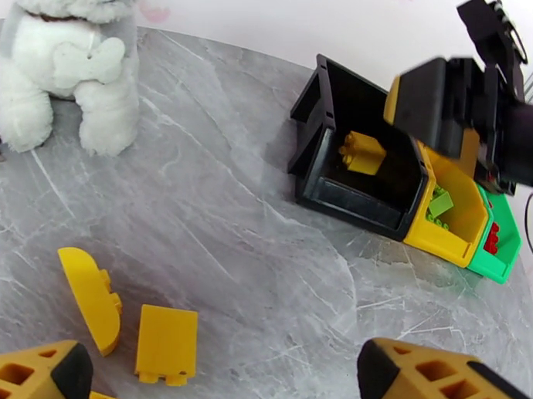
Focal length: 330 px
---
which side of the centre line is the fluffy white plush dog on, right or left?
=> left
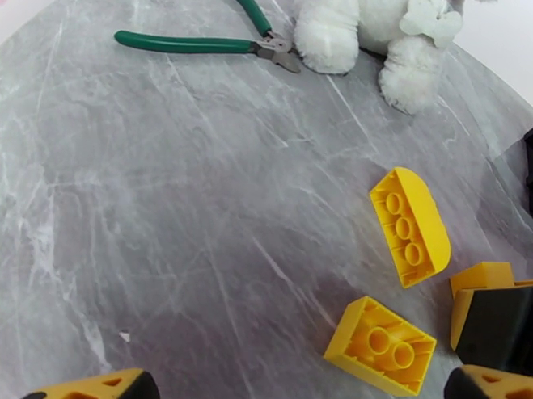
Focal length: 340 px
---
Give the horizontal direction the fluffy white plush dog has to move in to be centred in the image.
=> left
